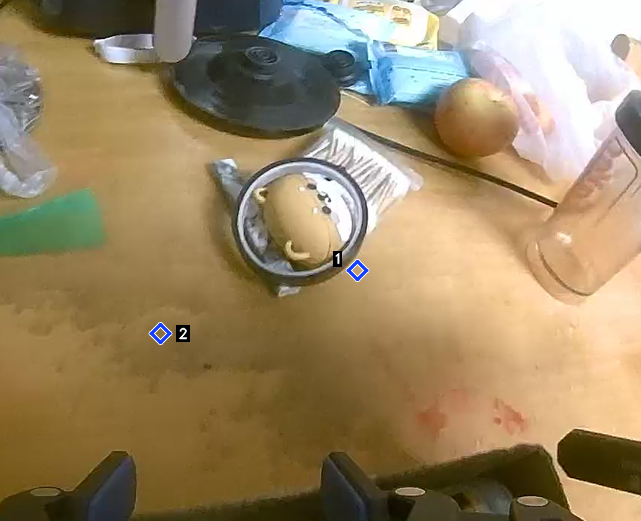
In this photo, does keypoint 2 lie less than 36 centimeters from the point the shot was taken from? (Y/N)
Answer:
Y
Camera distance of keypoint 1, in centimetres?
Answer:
35.5 centimeters.
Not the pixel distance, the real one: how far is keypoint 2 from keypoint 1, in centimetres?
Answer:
It's about 13.2 centimeters.
